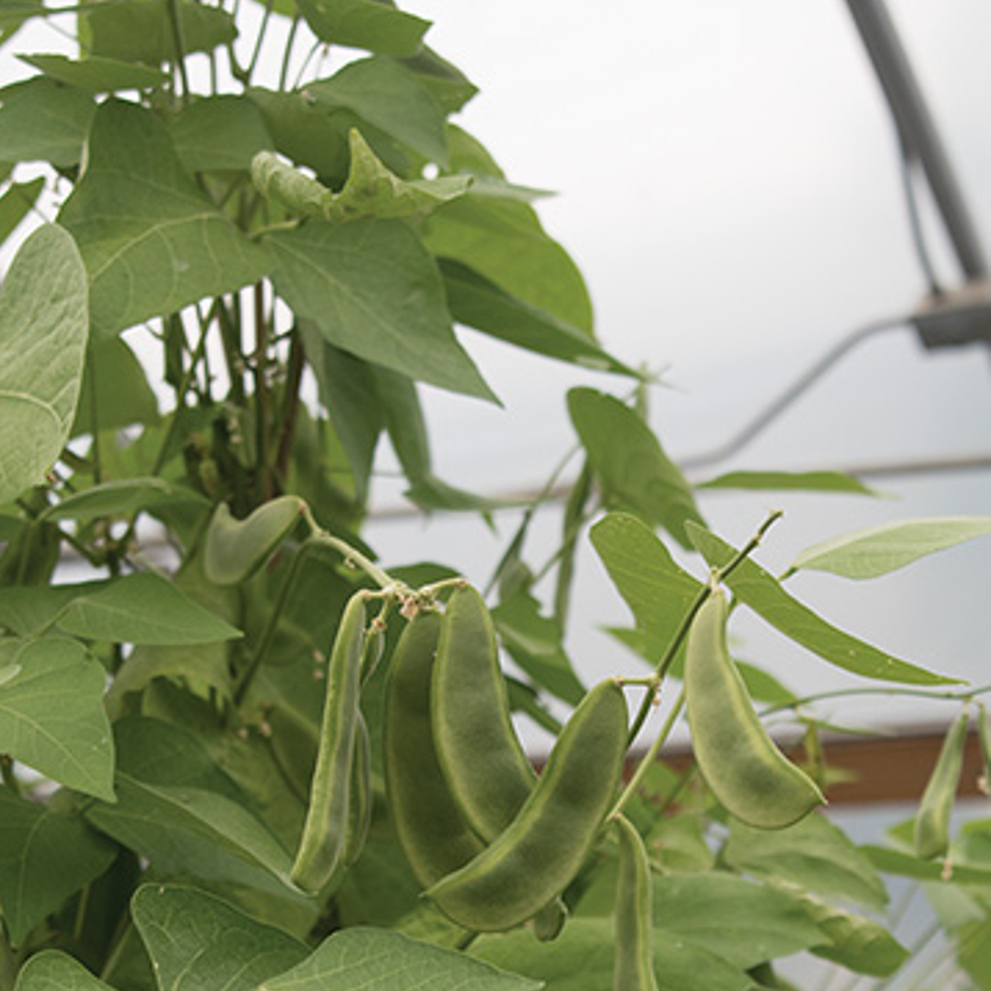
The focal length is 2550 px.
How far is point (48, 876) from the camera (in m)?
0.761
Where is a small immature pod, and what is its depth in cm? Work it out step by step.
Location: (333, 759)
Opposite edges: (314, 892), (358, 593)
Size in the image = sqrt((358 - 314)^2 + (892 - 593)^2) = 302 px
Physical size: about 7.8 cm
Depth = focal length * physical size / size in the image = 2550 * 7.8 / 302 = 65.9 cm
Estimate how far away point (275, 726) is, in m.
0.890
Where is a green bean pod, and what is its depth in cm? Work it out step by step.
Location: (480, 732)
Opposite edges: (452, 593), (541, 939)
Size in the image = sqrt((541 - 452)^2 + (939 - 593)^2) = 357 px
Physical size: about 9.3 cm
Depth = focal length * physical size / size in the image = 2550 * 9.3 / 357 = 66.4 cm
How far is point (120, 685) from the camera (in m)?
0.850
